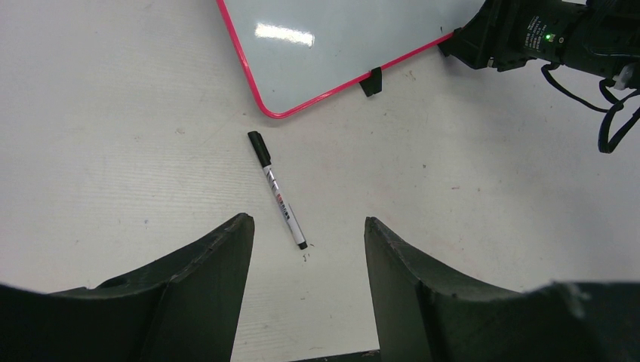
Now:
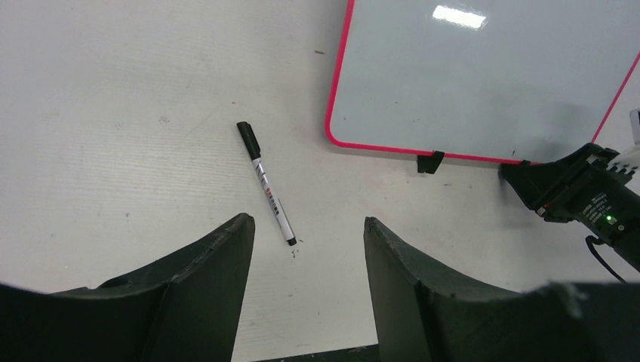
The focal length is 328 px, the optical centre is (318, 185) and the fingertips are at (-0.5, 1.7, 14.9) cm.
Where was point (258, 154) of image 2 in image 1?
[268, 162]
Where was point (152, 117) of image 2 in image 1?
[169, 129]
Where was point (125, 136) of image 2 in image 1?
[144, 147]
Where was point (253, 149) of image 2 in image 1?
[264, 157]
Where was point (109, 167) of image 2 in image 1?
[129, 176]
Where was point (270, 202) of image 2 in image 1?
[281, 207]
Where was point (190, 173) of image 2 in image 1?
[204, 181]
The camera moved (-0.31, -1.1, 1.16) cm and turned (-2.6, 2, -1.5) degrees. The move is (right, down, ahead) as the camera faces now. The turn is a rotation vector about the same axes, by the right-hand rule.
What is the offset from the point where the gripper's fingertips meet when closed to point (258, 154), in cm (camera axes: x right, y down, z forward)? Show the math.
Match in image 1: (268, 162)
Lens distortion: small
Without the rotation = (268, 162) rotated by (2.6, -2, 1.5) degrees = (257, 145)
Disparity in y = 145 - 154 = -9 px, too small to triangulate
Depth by eye ~ 34.5 cm
Right of the camera = (x - centre x) * depth / focal length = (258 - 318) * 34.5 / 328 = -6.3 cm
Down from the camera = (y - centre y) * depth / focal length = (154 - 185) * 34.5 / 328 = -3.3 cm
Offset = (right, down, depth) - fingertips = (-6.3, -3.3, 34.5) - (-0.5, 1.7, 14.9) = (-5.8, -5.0, 19.6) cm
Would the fingertips close on that exact spot? no
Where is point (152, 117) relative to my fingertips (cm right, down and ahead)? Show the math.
Match in image 1: (169, 129)
Lens distortion: small
Without the rotation = (169, 129) rotated by (2.6, -2, 1.5) degrees = (155, 108)
Disparity in y = 108 - 117 = -9 px, too small to triangulate
Depth by eye ~ 32.0 cm
Right of the camera = (x - centre x) * depth / focal length = (152 - 318) * 32.0 / 328 = -16.2 cm
Down from the camera = (y - centre y) * depth / focal length = (117 - 185) * 32.0 / 328 = -6.6 cm
Offset = (right, down, depth) - fingertips = (-16.2, -6.6, 32.0) - (-0.5, 1.7, 14.9) = (-15.7, -8.3, 17.1) cm
Would the fingertips close on that exact spot? no
